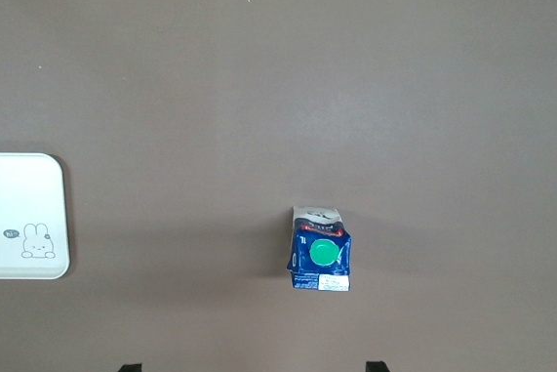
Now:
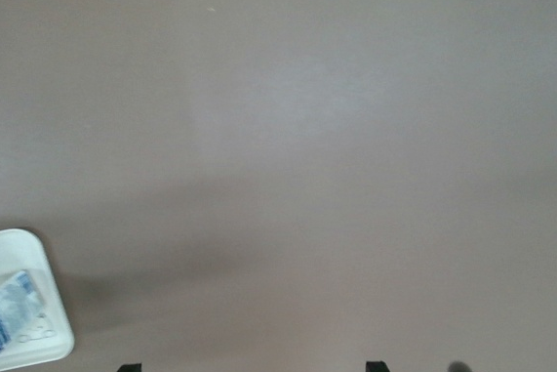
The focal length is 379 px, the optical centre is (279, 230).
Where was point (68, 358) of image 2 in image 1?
[61, 280]
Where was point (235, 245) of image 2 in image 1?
[229, 209]
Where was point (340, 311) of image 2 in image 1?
[313, 292]
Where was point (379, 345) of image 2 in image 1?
[344, 332]
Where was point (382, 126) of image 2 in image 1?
[379, 128]
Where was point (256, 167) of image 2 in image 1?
[261, 142]
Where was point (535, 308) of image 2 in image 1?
[497, 328]
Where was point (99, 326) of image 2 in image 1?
[94, 258]
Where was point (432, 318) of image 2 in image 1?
[397, 317]
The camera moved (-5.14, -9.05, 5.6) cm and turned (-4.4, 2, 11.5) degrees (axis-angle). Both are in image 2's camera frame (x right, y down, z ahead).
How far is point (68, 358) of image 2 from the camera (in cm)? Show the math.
Match in image 1: (61, 280)
Lens distortion: small
With the camera's turn undone = (61, 280) rotated by (4.4, -2, -11.5) degrees = (57, 296)
Parallax in y = 296 - 358 = -62 px
Pixels from centre = 296 - 230 = 66 px
Depth = (focal length · move down - pixels from centre · move ahead) / parallax = (379 · (-9.05) - 66 · 5.6) / (-62) = (-3429.95 - 369.6) / (-62) = -3799.55 / (-62) = 61.3 cm
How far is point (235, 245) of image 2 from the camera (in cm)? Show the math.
Match in image 1: (229, 209)
Lens distortion: small
With the camera's turn undone = (229, 209) rotated by (4.4, -2, -11.5) degrees = (209, 192)
Parallax in y = 192 - 245 = -53 px
Pixels from centre = 192 - 230 = -38 px
Depth = (focal length · move down - pixels from centre · move ahead) / parallax = (379 · (-9.05) - (-38) · 5.6) / (-53) = (-3429.95 - (-212.8)) / (-53) = -3217.15 / (-53) = 60.7 cm
